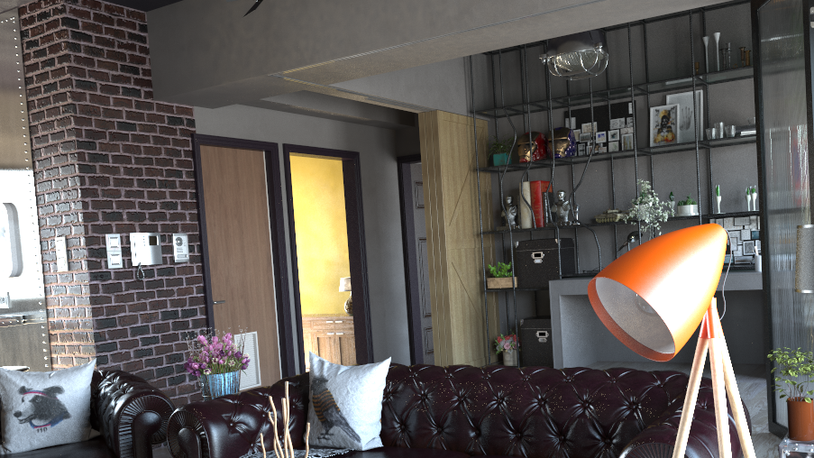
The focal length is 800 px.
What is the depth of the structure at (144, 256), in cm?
629.8
